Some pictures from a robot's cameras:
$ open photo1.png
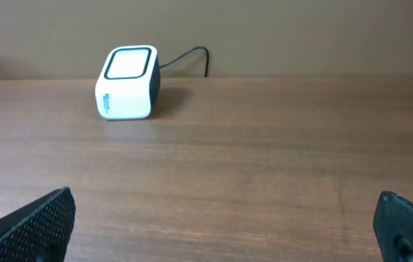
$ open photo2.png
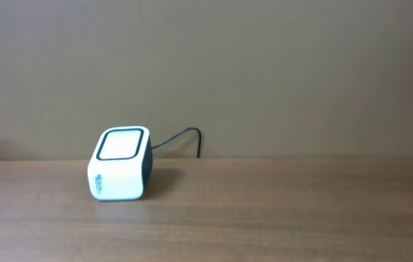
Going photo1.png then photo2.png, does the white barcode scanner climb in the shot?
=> no
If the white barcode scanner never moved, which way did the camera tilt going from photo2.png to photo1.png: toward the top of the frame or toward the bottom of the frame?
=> toward the bottom of the frame
